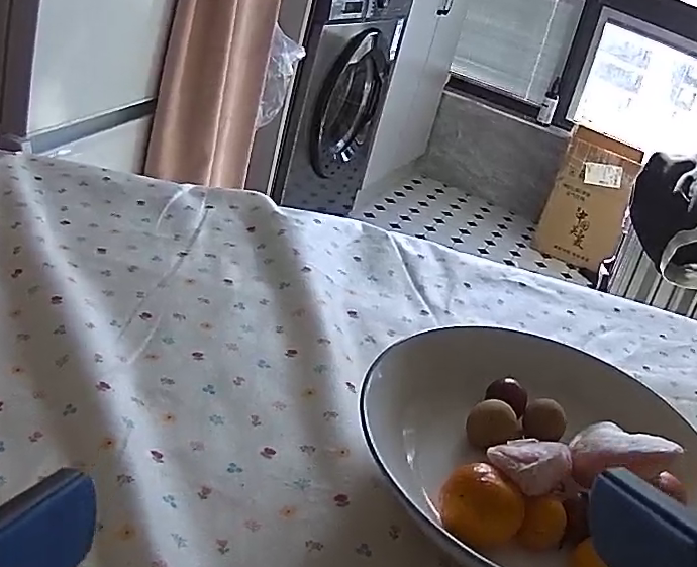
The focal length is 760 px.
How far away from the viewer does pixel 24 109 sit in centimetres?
97.7

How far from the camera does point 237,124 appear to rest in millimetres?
1415

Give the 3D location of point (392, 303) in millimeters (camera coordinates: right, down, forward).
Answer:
(31, 14, 523)

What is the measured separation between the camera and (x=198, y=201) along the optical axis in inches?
23.46

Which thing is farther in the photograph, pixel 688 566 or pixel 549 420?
pixel 549 420

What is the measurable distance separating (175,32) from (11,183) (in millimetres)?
787

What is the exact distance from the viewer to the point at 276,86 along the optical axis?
1.600 metres

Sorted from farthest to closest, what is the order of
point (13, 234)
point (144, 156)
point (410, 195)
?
point (410, 195), point (144, 156), point (13, 234)

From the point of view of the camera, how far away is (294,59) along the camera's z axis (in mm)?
1564

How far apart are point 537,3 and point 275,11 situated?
1.759 m

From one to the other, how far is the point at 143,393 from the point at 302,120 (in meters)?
1.527

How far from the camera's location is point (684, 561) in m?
0.096

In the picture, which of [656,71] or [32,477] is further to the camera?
[656,71]

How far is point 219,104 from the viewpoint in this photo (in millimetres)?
1325

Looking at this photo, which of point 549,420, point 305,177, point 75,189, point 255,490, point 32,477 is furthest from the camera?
point 305,177

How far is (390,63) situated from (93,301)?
75.98 inches

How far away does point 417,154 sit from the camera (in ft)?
9.422

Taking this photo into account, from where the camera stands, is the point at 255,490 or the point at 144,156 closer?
the point at 255,490

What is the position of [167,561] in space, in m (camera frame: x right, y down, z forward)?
(-0.073, 0.112, 0.283)

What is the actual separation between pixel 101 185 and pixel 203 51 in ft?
2.518

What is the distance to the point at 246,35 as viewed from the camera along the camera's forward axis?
1.335m

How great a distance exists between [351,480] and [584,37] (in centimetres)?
272.7

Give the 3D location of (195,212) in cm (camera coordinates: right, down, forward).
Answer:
(-11.8, -5.5, 57.2)
